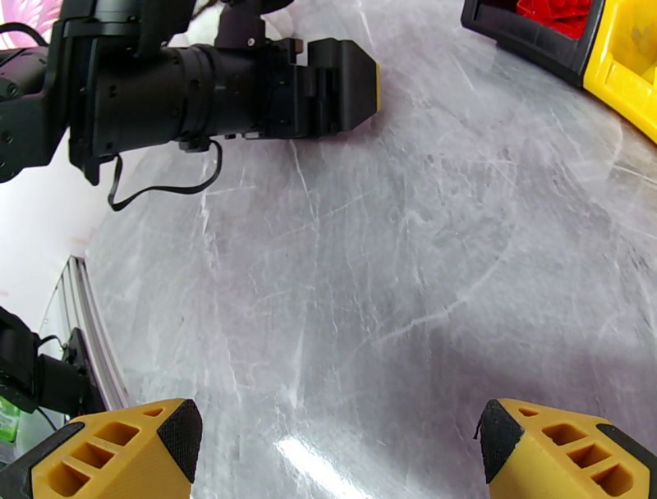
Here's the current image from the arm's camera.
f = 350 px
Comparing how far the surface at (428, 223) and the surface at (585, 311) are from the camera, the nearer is the surface at (585, 311).
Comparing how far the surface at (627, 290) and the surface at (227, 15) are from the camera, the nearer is the surface at (627, 290).
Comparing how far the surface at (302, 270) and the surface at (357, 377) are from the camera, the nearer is the surface at (357, 377).
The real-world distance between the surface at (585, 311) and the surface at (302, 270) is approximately 16.7cm.
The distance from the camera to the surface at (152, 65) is 12.8cm.
